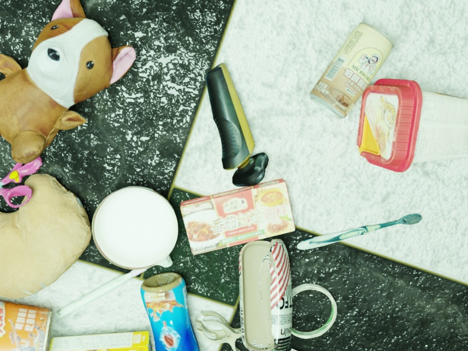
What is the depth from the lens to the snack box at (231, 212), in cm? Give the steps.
Opposite edges: (185, 229), (290, 204)
Real span across the view ≈ 15.5 cm
Apparent span = √((290 − 185)² + (229 − 204)²) = 108 px
Focal length ≈ 540 px
Depth = focal length × real span / apparent span = 540 × 15.5 / 108 = 77.5 cm
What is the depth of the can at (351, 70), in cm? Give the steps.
Opposite edges: (378, 30), (325, 107)
Real span across the view ≈ 12.3 cm
Apparent span = √((378 − 325)² + (107 − 30)²) = 93 px
Depth = focal length × real span / apparent span = 540 × 12.3 / 93 = 71.4 cm
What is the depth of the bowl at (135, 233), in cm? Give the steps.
Opposite edges: (91, 229), (178, 229)
Real span across the view ≈ 11.9 cm
Apparent span = 178 − 91 = 87 px
Depth = focal length × real span / apparent span = 540 × 11.9 / 87 = 73.9 cm
